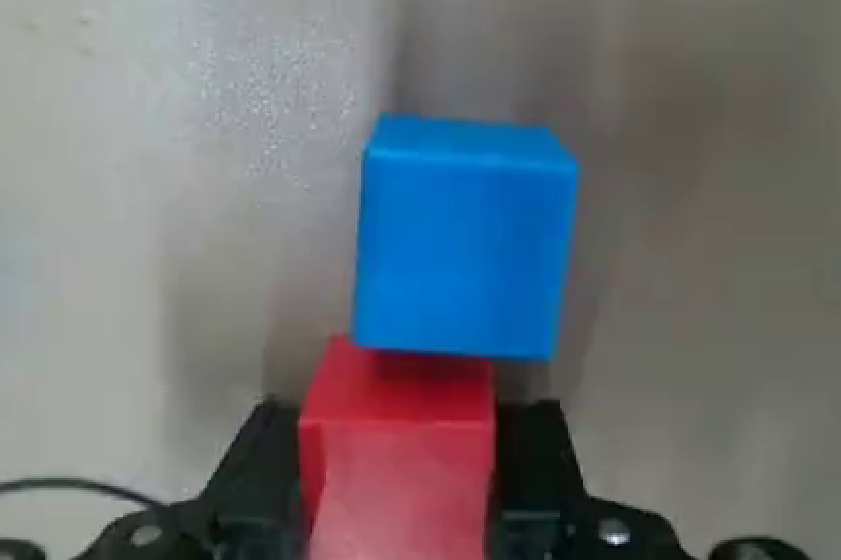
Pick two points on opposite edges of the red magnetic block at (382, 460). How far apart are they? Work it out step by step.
Real size ≈ 3.2 cm
Edge pixels: (300, 459), (492, 462)
Apparent size = sqrt((492 - 300)^2 + (462 - 459)^2) = 192 px
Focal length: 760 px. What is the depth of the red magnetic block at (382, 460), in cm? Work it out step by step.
Distance from the camera = focal length * real size / apparent size = 760 * 3.2 / 192 = 12.7 cm
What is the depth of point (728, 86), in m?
0.154
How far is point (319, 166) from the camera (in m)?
0.156
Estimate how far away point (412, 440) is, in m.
0.124
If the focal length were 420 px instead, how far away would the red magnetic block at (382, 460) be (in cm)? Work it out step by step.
Distance from the camera = focal length * real size / apparent size = 420 * 3.2 / 192 = 7.0 cm
